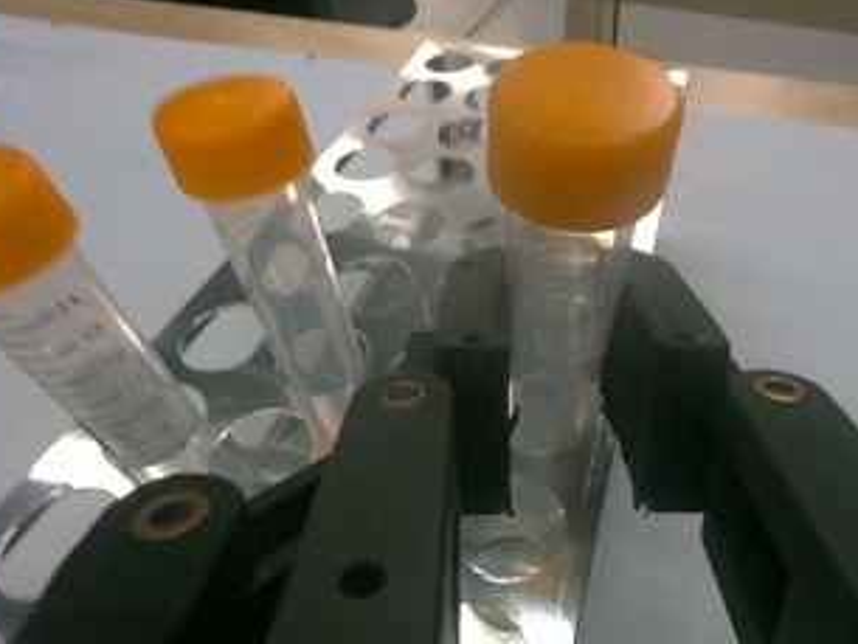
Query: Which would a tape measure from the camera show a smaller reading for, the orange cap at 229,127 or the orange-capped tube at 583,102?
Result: The orange-capped tube.
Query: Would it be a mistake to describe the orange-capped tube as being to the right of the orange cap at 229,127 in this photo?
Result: No.
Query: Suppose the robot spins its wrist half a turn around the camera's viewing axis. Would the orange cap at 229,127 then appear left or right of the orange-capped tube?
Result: Right.
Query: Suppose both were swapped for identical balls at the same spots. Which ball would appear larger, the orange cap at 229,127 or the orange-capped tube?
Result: The orange-capped tube.
